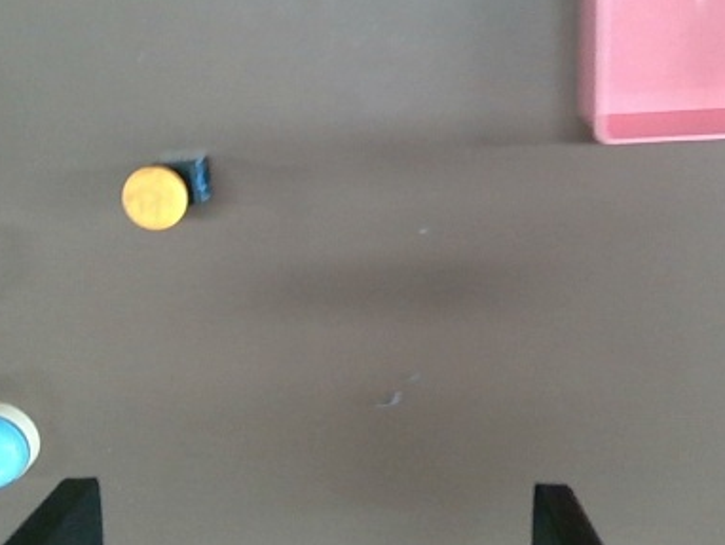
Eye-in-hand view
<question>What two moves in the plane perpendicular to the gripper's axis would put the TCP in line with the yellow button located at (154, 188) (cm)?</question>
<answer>left: 11.8 cm and up: 5.4 cm</answer>
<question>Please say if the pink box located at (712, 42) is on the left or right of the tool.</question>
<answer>right</answer>
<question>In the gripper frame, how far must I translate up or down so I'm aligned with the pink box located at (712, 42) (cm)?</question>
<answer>up: 15.0 cm</answer>
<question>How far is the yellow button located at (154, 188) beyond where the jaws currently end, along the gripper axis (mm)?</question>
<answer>289 mm</answer>
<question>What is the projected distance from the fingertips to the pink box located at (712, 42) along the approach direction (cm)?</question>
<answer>34.5 cm</answer>
